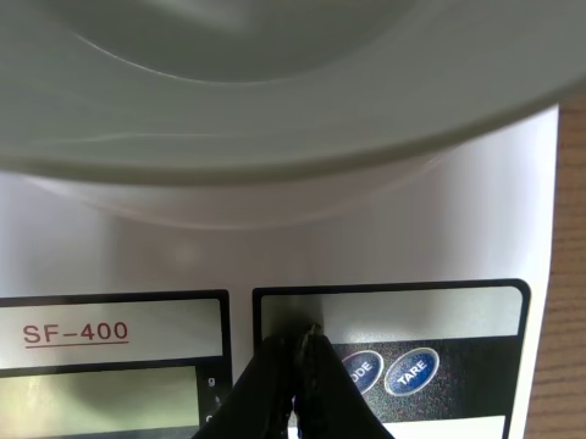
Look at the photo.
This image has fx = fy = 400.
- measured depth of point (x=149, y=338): 0.090 m
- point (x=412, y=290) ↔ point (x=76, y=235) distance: 0.076 m
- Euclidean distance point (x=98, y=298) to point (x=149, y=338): 0.014 m
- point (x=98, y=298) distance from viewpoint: 0.087 m
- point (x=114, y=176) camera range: 0.077 m
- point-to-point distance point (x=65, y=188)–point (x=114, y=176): 0.012 m
